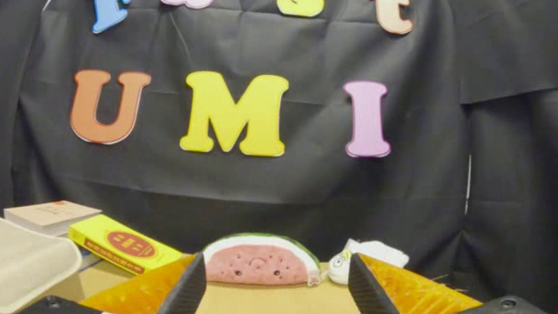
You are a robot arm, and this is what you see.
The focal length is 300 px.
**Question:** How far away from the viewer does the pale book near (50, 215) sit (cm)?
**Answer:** 61.2 cm, roughly.

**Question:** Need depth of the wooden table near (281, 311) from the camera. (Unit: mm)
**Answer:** 535 mm, roughly.

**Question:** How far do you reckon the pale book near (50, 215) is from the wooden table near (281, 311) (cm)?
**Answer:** Around 65.3 cm.

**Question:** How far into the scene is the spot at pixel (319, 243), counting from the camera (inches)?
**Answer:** Roughly 38.7 in from the viewpoint.

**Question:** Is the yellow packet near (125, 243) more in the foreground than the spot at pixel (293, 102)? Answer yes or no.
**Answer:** yes

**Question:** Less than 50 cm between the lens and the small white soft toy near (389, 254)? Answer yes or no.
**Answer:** no

